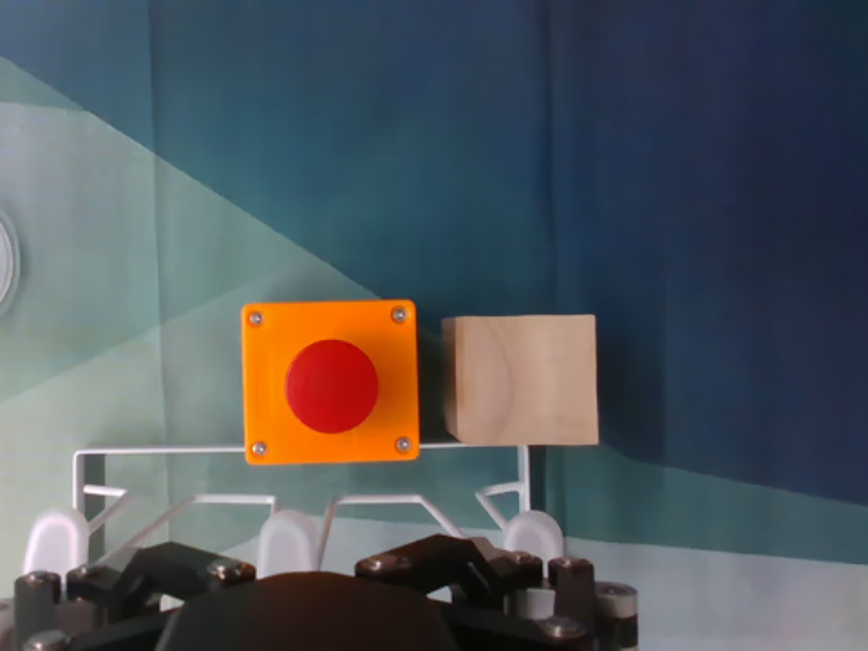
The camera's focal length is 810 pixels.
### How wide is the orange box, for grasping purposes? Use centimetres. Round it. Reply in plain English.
The physical width of the orange box comes out to 8 centimeters.

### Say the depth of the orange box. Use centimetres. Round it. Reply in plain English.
The orange box appears at a camera distance of 34 centimeters.

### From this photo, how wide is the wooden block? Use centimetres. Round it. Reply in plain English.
A gripper closing on the wooden block needs an opening of about 7 centimeters.

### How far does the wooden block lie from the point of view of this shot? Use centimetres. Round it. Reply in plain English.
By my estimate, the wooden block is 37 centimeters from the camera.

